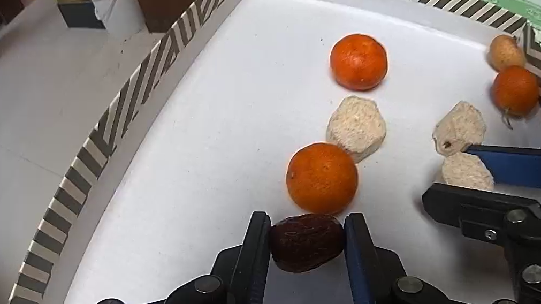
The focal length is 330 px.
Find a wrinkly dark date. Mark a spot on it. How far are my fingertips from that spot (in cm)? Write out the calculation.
Where the fingertips would meet: at (305, 231), depth ≈ 13.1 cm
Wrinkly dark date: at (308, 241), depth ≈ 11.1 cm
Ahead = object depth − fingertip depth = 11.1 − 13.1 = -2.0 cm
Right of the fingertips ≈ 0.1 cm
Down from the fingertips ≈ -0.2 cm
Distance = √(ahead² + right² + down²) = √((-2.0)² + 0.1² + (-0.2)²) = 2.0 cm
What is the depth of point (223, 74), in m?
0.191
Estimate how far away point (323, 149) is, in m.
0.137
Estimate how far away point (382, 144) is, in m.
0.169
